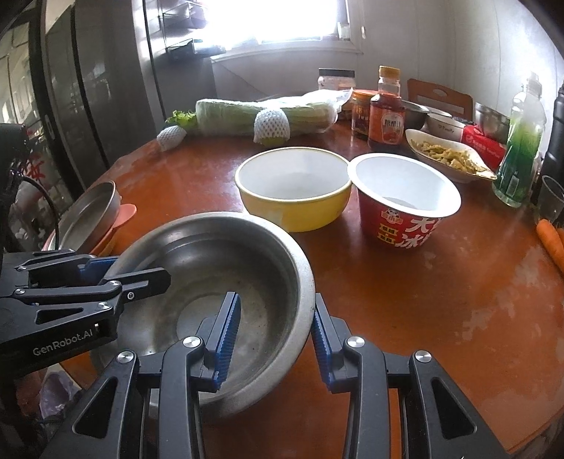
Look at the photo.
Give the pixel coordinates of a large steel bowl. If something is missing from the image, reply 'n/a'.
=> (220, 282)
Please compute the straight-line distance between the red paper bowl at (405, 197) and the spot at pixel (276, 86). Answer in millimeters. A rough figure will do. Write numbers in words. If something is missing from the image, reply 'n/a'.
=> one thousand three hundred one millimetres
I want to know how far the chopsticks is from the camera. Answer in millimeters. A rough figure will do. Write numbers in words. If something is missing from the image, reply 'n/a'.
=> n/a
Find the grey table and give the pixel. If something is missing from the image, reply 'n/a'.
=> n/a
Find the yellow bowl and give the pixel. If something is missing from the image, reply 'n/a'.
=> (294, 186)
